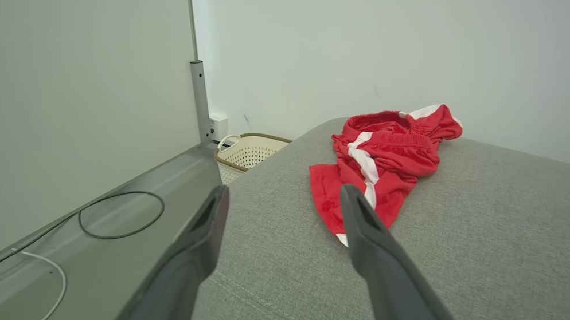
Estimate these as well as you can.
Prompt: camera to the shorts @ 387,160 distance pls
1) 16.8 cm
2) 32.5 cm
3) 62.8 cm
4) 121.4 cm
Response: 2

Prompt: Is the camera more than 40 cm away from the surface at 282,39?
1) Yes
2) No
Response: 1

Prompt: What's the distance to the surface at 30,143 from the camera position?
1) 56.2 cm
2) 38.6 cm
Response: 1

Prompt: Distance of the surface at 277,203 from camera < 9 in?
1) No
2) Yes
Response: 1

